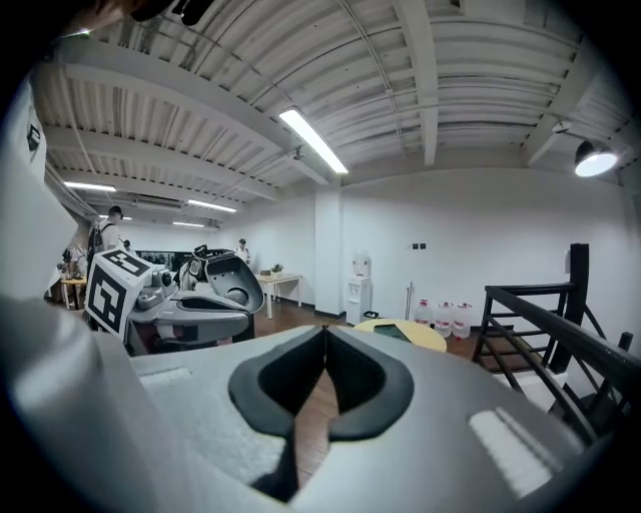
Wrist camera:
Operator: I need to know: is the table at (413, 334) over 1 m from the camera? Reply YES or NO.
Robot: NO
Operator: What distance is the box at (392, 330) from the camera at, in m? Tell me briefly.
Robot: Maybe 0.77 m.
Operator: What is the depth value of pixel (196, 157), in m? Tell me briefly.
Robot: 1.94 m.
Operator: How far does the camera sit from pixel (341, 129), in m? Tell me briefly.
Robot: Estimated at 1.69 m.
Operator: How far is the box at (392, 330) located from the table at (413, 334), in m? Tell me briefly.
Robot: Roughly 0.12 m in a straight line.
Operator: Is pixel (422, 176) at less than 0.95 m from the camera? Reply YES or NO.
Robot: NO
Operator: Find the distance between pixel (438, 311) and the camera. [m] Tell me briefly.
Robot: Roughly 1.67 m from the viewpoint.
